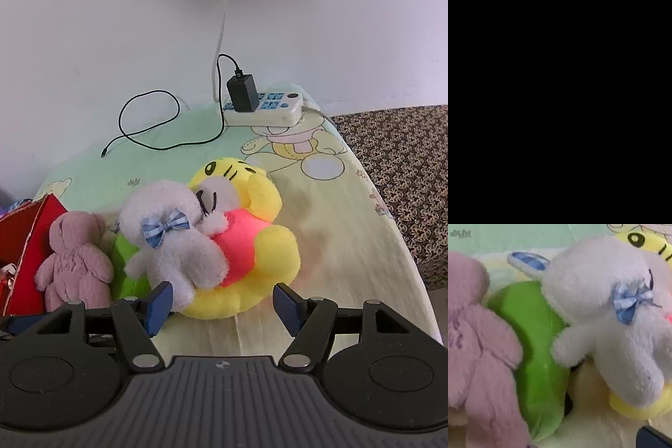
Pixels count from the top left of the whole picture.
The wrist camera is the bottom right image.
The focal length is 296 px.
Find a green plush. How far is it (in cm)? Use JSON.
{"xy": [534, 345], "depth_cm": 21.2}
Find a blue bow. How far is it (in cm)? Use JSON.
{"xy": [631, 298], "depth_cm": 18.4}
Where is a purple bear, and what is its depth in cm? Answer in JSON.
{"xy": [451, 349], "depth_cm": 17.7}
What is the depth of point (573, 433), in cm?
24.7
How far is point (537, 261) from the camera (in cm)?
25.7
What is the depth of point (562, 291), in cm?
19.3
